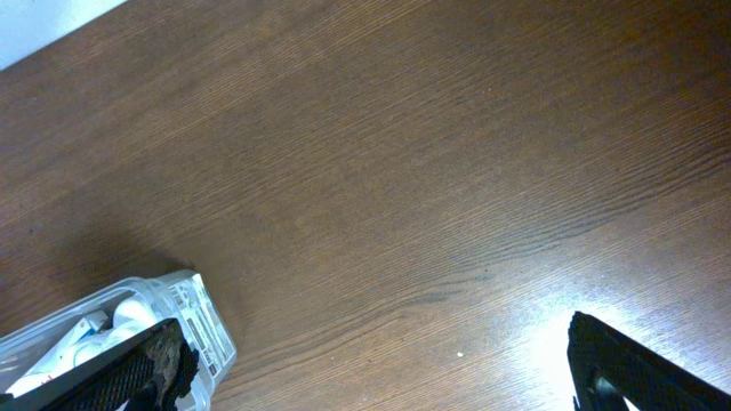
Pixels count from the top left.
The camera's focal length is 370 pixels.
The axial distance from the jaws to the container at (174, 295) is 19.1 centimetres.
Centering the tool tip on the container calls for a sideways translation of 16.8 centimetres to the left.
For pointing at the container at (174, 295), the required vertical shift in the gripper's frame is down.
